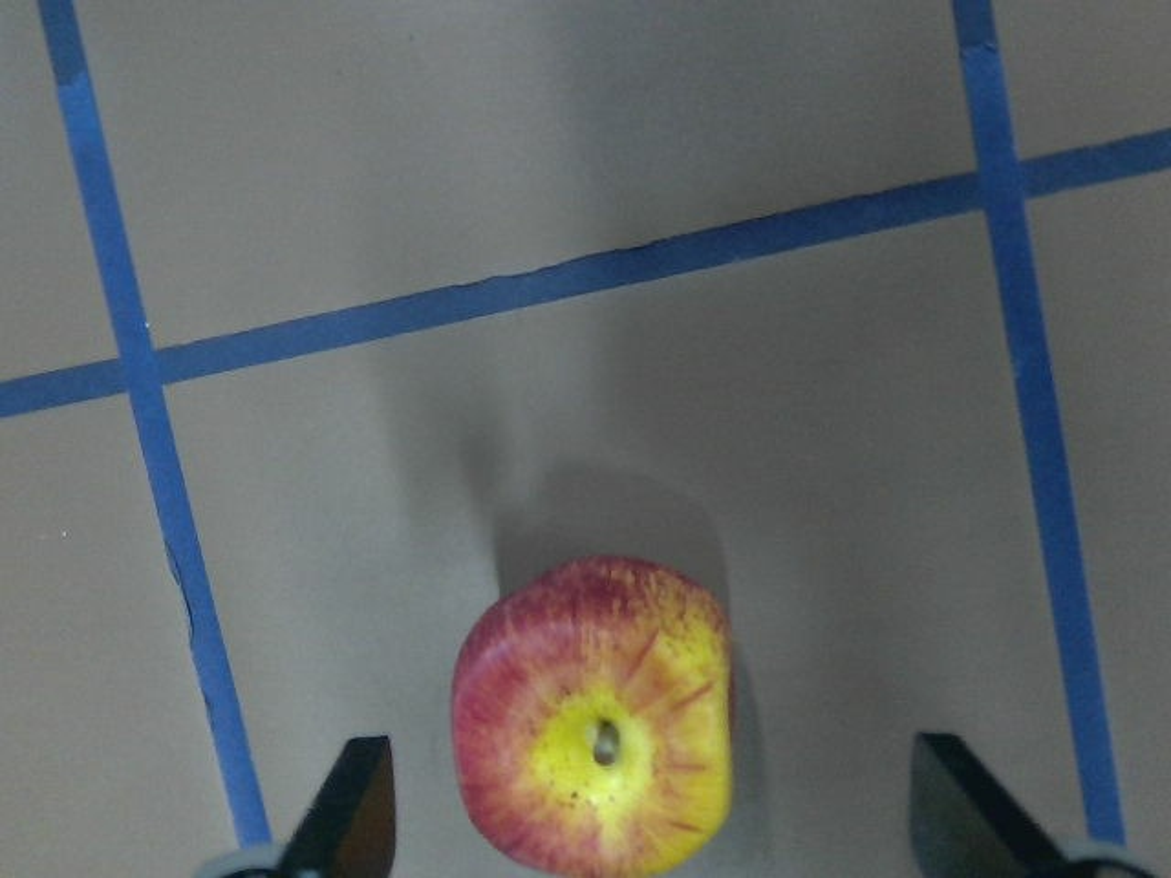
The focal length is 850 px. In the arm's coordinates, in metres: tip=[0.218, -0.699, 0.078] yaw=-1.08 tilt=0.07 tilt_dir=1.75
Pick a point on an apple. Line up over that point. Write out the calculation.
Apple: pixel (591, 686)
Going straight down, the gripper lands at: (654, 697)
Offset right in the picture ≈ -0.014 m
Offset up in the picture ≈ 0.002 m
Picture right, in the arm's axes = (cos(yaw), sin(yaw)) = (cos(-1.08), sin(-1.08)) = (0.471, -0.882)
Picture up, in the arm's axes = (-sin(yaw), cos(yaw)) = (0.882, 0.471)
Move = offset right × picture right + offset up × picture up = -0.014 × (0.471, -0.882) + 0.002 × (0.882, 0.471) = (-0.005, 0.013) m
Target = tip + move = (0.218, -0.699) + (-0.005, 0.013) = (0.213, -0.686) m
Distance to move = √((-0.005)² + 0.013²) = 0.014 m
Lined up already (within 0.02 m)? 0.014 < 0.02, so yes
